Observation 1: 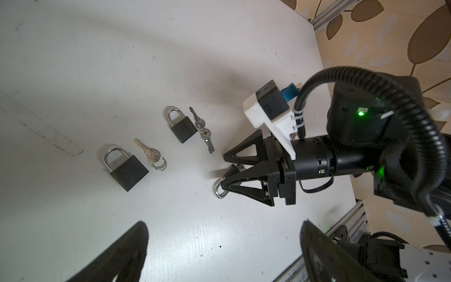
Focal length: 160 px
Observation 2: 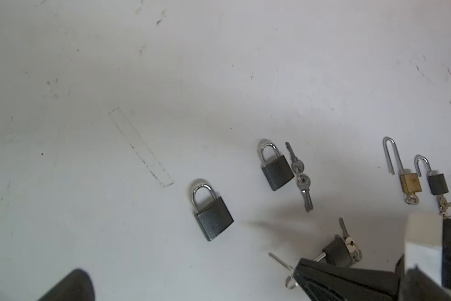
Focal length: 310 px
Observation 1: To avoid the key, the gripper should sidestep right.
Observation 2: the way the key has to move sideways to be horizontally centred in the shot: left.
